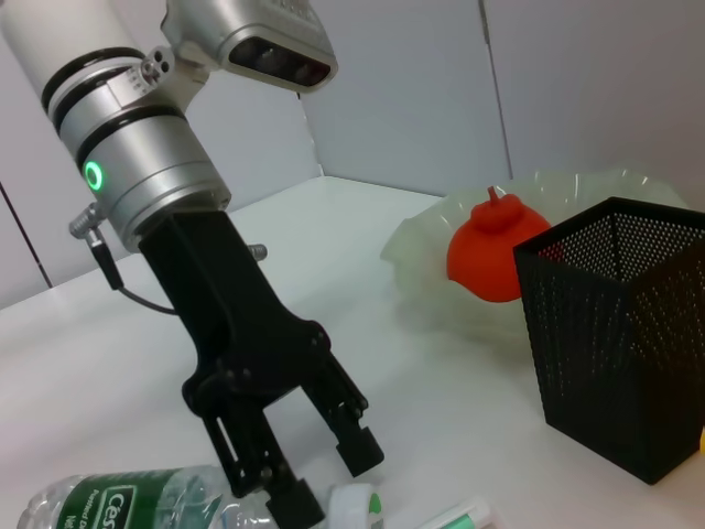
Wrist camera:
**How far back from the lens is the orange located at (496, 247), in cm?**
Estimated at 48.9 cm.

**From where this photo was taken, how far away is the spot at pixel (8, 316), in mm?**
783 mm, roughly.

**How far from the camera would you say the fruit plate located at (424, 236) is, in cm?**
The camera is 55.3 cm from the fruit plate located at (424, 236).

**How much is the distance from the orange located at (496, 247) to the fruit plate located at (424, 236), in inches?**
Straight line: 3.1 in.

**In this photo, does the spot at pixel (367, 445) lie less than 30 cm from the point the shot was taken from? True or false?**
false

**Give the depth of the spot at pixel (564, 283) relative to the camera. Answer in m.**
That's 0.306 m.

